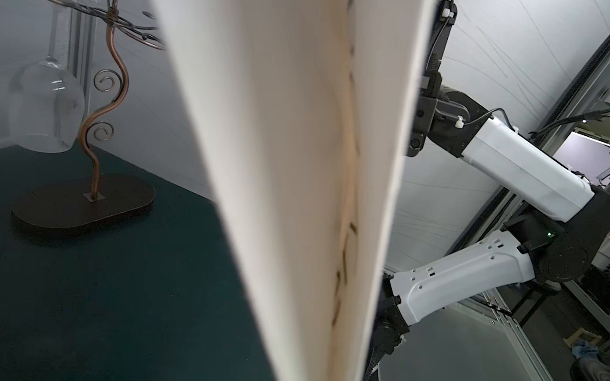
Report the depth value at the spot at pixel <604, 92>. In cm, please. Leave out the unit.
55.2
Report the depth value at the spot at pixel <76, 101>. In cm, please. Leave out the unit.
38.7
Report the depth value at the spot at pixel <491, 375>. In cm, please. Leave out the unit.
61.5
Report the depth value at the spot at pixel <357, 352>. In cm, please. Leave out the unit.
7.3
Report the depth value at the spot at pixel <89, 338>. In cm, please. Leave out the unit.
38.8
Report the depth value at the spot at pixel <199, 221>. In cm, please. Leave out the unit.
65.0
